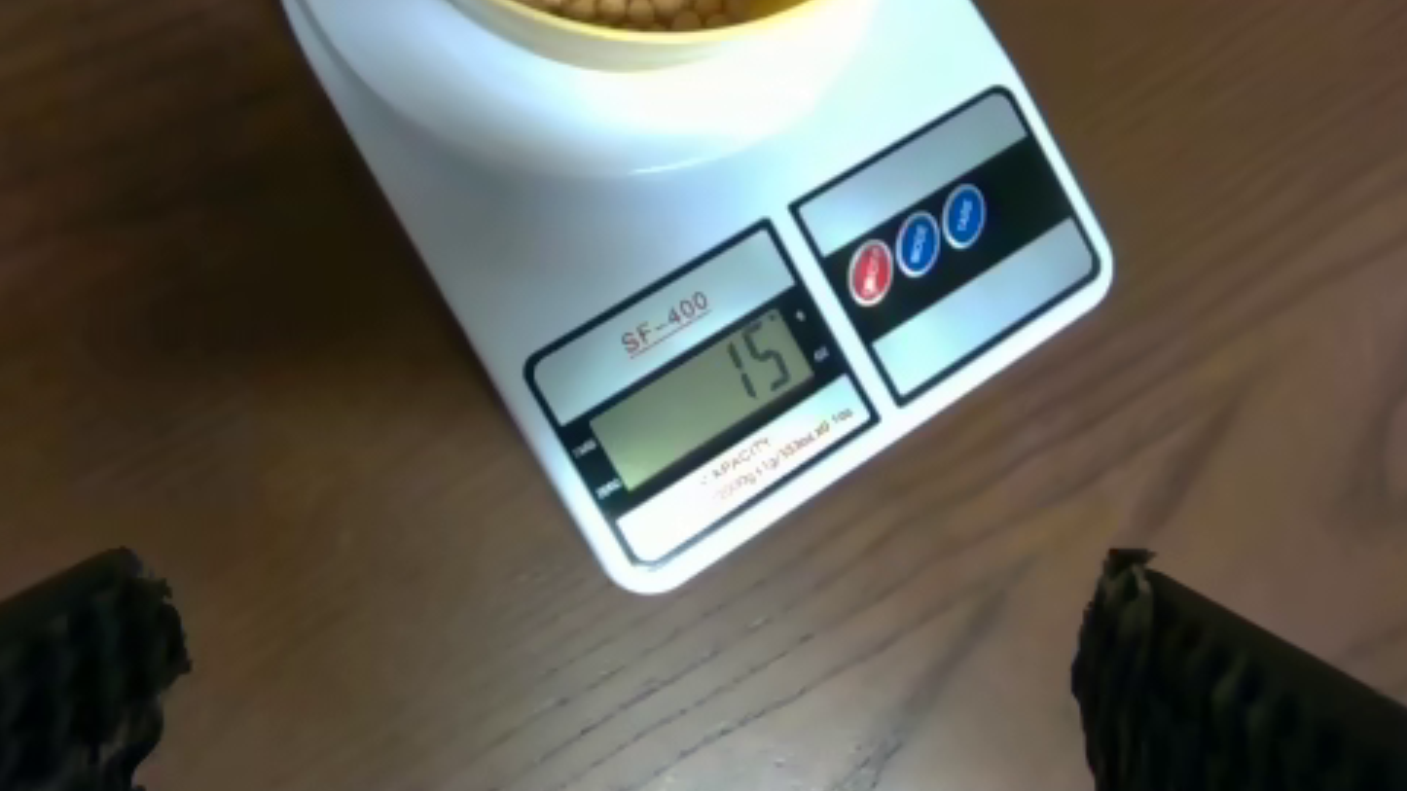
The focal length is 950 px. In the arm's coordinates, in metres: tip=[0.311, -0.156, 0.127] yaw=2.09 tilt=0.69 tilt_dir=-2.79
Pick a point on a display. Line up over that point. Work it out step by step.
Display: pixel (716, 380)
Going straight down, the gripper lands at: (552, 550)
Error right in the image ≈ 0.035 m
Error up in the image ≈ 0.039 m
Image right, in the arm's axes = (cos(yaw), sin(yaw)) = (cos(2.09), sin(2.09)) = (-0.496, 0.868)
Image up, in the arm's axes = (-sin(yaw), cos(yaw)) = (-0.868, -0.496)
Move = error right × image right + error up × image up = 0.035 × (-0.496, 0.868) + 0.039 × (-0.868, -0.496) = (-0.051, 0.011) m
Target = tip + move = (0.311, -0.156) + (-0.051, 0.011) = (0.260, -0.145) m
Distance to move = √((-0.051)² + 0.011²) = 0.052 m
Already lined up (within 0.02 m)? 0.052 ≥ 0.02, so no
